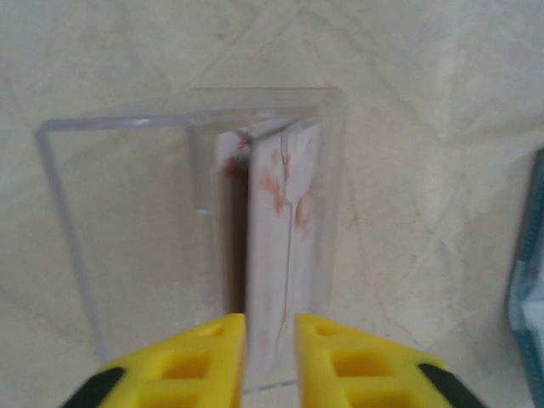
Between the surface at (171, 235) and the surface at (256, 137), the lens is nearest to the surface at (256, 137).
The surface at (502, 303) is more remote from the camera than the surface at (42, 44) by 6cm.
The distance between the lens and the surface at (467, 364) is 20cm.
